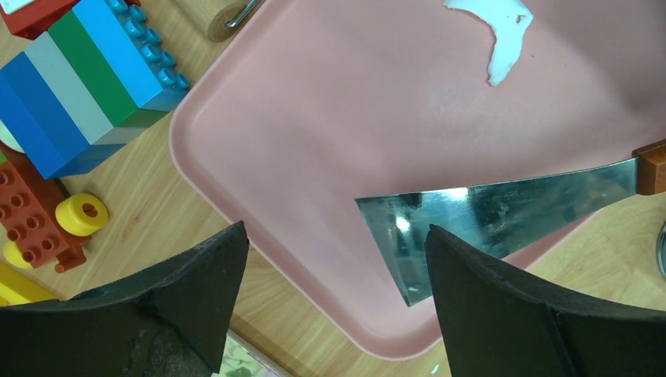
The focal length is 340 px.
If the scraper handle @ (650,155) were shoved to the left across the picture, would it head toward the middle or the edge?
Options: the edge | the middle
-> the middle
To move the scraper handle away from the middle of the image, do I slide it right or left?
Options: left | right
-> right
